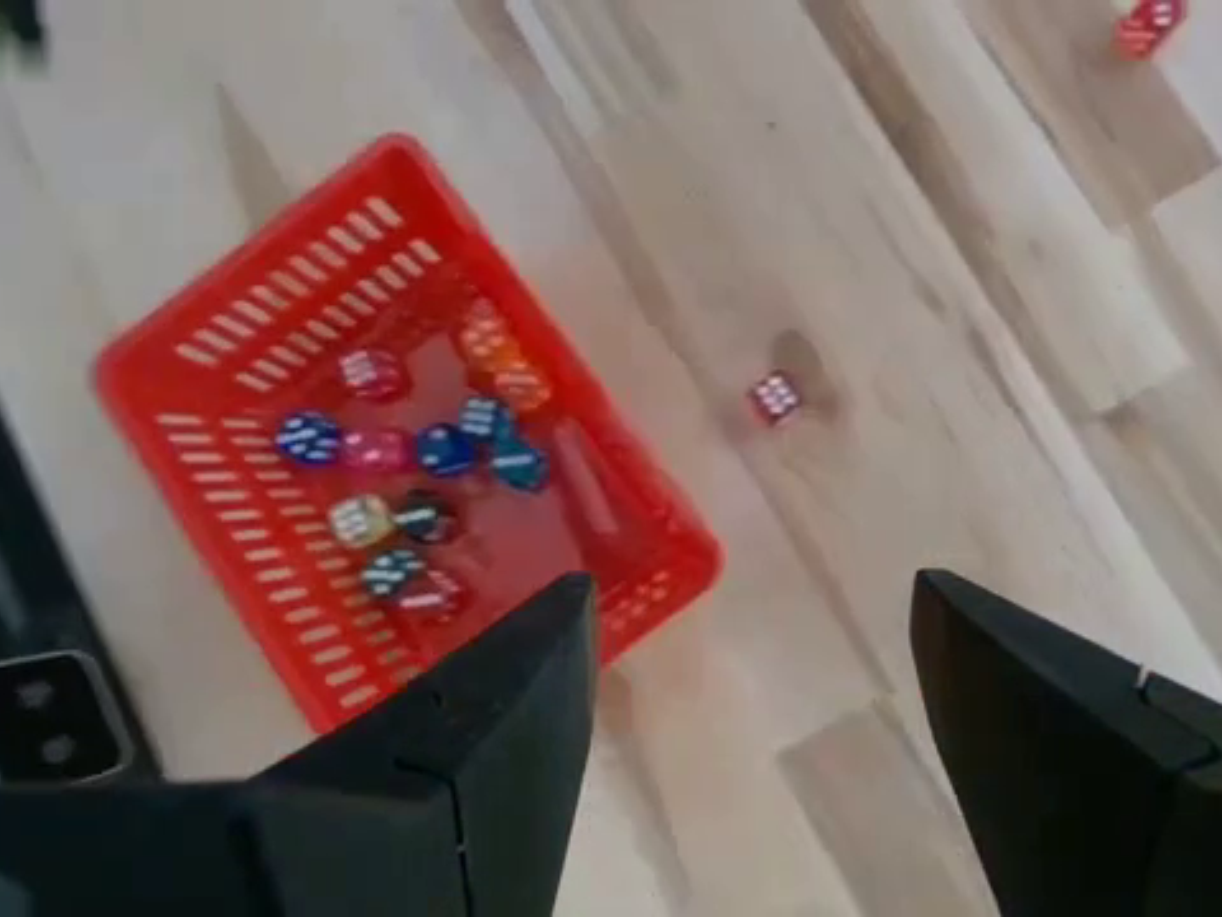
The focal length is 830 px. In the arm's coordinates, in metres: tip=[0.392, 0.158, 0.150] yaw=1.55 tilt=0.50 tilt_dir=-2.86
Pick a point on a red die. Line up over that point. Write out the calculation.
Red die: at (375, 378)
Going straight down, the gripper lands at: (801, 571)
Gap right in the image ≈ -0.135 m
Gap up in the image ≈ 0.060 m
Image right, in the arm's axes = (cos(yaw), sin(yaw)) = (cos(1.55), sin(1.55)) = (0.021, 1.000)
Image up, in the arm's axes = (-sin(yaw), cos(yaw)) = (-1.000, 0.021)
Move = gap right * image right + gap up * image up = -0.135 * (0.021, 1.000) + 0.060 * (-1.000, 0.021) = (-0.063, -0.134) m
Goal = tip + move = (0.392, 0.158) + (-0.063, -0.134) = (0.329, 0.024) m
Length of the move = sqrt((-0.063)^2 + (-0.134)^2) = 0.148 m
Lined up before the move (within 0.02 m)? 0.148 >= 0.02, so no
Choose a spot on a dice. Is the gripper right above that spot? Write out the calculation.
Dice: at (306, 434)
Going straight down, the gripper lands at: (801, 571)
Gap right in the image ≈ -0.157 m
Gap up in the image ≈ 0.042 m
Image right, in the arm's axes = (cos(yaw), sin(yaw)) = (cos(1.55), sin(1.55)) = (0.021, 1.000)
Image up, in the arm's axes = (-sin(yaw), cos(yaw)) = (-1.000, 0.021)
Move = gap right * image right + gap up * image up = -0.157 * (0.021, 1.000) + 0.042 * (-1.000, 0.021) = (-0.045, -0.156) m
Goal = tip + move = (0.392, 0.158) + (-0.045, -0.156) = (0.347, 0.002) m
Length of the move = sqrt((-0.045)^2 + (-0.156)^2) = 0.162 m
Lined up (within 0.02 m)? 0.162 >= 0.02, so no
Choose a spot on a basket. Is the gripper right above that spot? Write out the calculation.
Basket: at (362, 271)
Going straight down, the gripper lands at: (801, 571)
Gap right in the image ≈ -0.136 m
Gap up in the image ≈ 0.092 m
Image right, in the arm's axes = (cos(yaw), sin(yaw)) = (cos(1.55), sin(1.55)) = (0.021, 1.000)
Image up, in the arm's axes = (-sin(yaw), cos(yaw)) = (-1.000, 0.021)
Move = gap right * image right + gap up * image up = -0.136 * (0.021, 1.000) + 0.092 * (-1.000, 0.021) = (-0.095, -0.134) m
Goal = tip + move = (0.392, 0.158) + (-0.095, -0.134) = (0.297, 0.024) m
Length of the move = sqrt((-0.095)^2 + (-0.134)^2) = 0.164 m
Lined up (within 0.02 m)? 0.164 >= 0.02, so no
